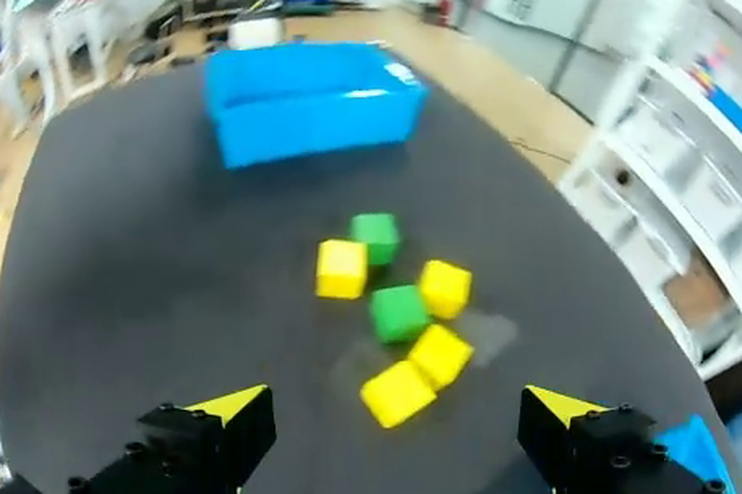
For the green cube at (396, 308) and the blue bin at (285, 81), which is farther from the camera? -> The blue bin.
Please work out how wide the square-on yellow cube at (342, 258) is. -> 3.4 cm.
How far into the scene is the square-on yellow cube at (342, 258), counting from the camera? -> 24.2 cm.
